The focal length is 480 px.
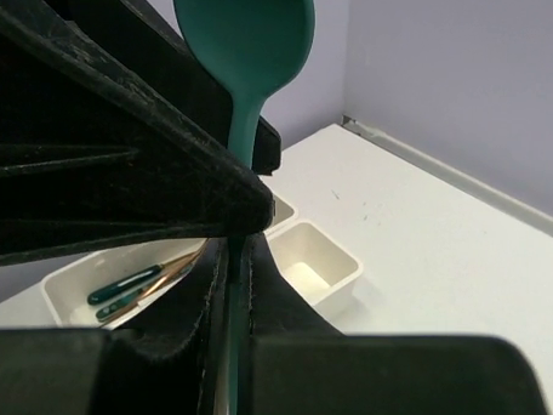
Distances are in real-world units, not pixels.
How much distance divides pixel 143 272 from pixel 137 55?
42.9 centimetres

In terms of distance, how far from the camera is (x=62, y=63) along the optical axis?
0.303 feet

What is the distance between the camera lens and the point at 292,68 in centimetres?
13.2

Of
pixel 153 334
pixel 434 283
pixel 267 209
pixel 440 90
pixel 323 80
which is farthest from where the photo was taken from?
pixel 323 80

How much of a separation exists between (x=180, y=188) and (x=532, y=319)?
495mm

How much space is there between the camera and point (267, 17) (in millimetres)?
125

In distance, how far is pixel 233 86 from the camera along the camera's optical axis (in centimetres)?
13.7

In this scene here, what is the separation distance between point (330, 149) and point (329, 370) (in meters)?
0.710

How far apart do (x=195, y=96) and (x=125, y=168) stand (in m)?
0.040

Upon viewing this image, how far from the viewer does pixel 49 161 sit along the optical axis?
0.104 m

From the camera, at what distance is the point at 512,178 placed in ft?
2.101

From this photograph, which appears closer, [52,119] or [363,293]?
[52,119]

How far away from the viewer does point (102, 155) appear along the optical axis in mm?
107

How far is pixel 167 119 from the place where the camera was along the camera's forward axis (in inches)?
4.21

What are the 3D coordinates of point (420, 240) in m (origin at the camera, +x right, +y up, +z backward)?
(0.172, -0.040, -0.586)

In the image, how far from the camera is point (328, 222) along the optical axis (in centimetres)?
61.2

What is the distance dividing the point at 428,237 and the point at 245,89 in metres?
0.498

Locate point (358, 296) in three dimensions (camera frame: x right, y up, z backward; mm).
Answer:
(88, -96, -527)

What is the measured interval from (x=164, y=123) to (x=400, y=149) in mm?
684

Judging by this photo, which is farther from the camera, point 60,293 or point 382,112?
point 382,112

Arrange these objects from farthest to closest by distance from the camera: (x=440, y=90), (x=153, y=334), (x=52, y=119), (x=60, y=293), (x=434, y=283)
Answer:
(x=440, y=90) → (x=434, y=283) → (x=60, y=293) → (x=52, y=119) → (x=153, y=334)

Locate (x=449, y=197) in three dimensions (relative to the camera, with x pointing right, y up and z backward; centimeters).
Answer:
(22.9, 1.4, -64.4)

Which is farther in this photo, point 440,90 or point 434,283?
point 440,90
